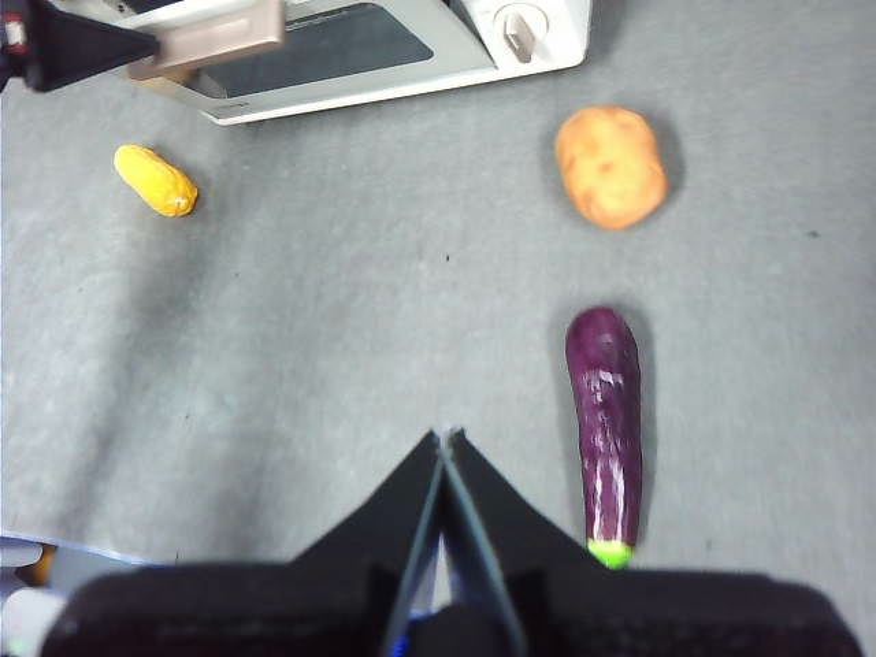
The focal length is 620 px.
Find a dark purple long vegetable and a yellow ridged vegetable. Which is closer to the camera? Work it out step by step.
Dark purple long vegetable: pixel (600, 342), depth ≈ 37.4 cm
Yellow ridged vegetable: pixel (162, 185), depth ≈ 59.3 cm
Depths: 37.4 < 59.3
Closer to the camera: dark purple long vegetable
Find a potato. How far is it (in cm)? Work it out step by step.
Position in the image: (607, 144)
Edge pixels: (595, 107), (626, 226)
Apparent span = sqrt((626 - 595)^2 + (226 - 107)^2) = 123 px
Real span ≈ 8.3 cm
Depth = focal length * real span / apparent span = 620 * 8.3 / 123 = 41.8 cm
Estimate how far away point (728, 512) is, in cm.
35.9
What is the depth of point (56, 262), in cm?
69.1
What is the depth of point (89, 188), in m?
0.704
